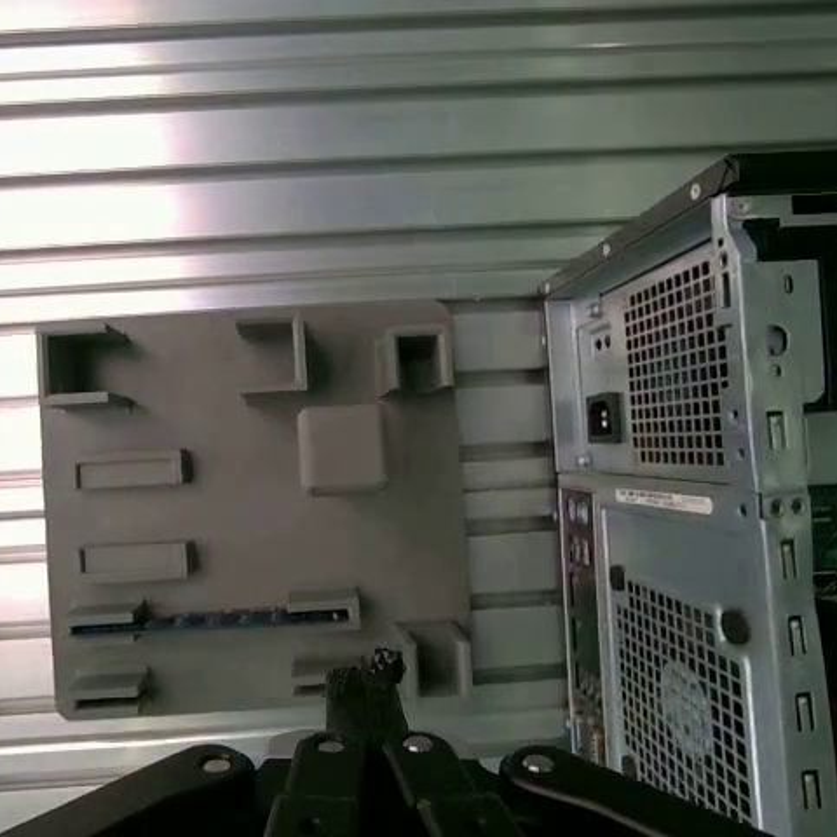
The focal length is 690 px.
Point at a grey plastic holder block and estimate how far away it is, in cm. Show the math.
Location: (251, 541)
Opposite edges: (45, 521), (461, 498)
Apparent span = sqrt((461 - 45)^2 + (521 - 498)^2) = 417 px
True span ≈ 21.8 cm
Distance from the camera = focal length * true span / apparent span = 690 * 21.8 / 417 = 36.1 cm
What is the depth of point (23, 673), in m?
0.363
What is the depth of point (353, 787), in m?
0.095
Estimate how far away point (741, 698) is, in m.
0.214
